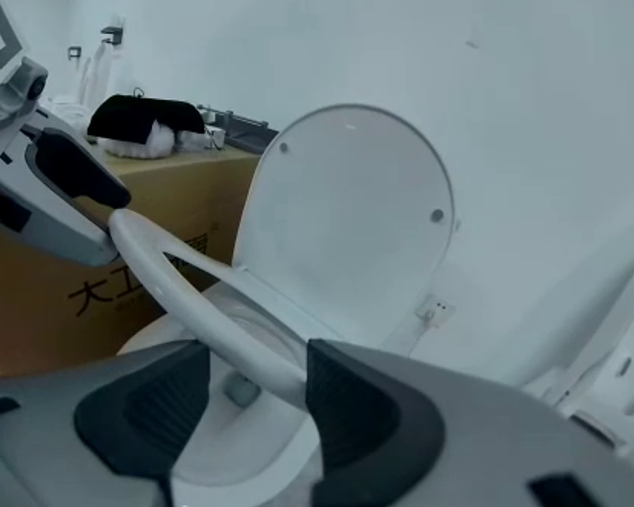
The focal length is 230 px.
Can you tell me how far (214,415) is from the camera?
1.454 feet

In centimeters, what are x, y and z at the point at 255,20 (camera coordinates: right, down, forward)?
(-14.0, -69.8, 48.2)

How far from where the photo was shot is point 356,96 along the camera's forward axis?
1.642 ft

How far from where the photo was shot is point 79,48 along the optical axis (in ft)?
2.851

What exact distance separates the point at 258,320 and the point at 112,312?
325 millimetres

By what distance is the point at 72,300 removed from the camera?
26.7cm

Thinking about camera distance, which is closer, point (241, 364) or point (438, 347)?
point (241, 364)

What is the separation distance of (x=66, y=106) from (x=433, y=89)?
868 millimetres

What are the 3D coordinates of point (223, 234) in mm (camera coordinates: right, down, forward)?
(-254, -50, 594)

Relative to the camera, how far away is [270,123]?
0.611m

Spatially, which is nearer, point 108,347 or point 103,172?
point 103,172

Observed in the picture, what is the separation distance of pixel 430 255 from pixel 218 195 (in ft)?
1.480

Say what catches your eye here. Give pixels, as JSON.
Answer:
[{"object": "seat", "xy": [204, 304]}]

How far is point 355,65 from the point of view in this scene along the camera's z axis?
46.8 centimetres

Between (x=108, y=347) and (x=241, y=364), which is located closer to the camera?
(x=241, y=364)

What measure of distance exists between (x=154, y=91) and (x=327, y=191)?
1.048m

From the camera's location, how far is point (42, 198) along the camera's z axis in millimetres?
60

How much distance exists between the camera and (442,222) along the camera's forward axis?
0.333 m
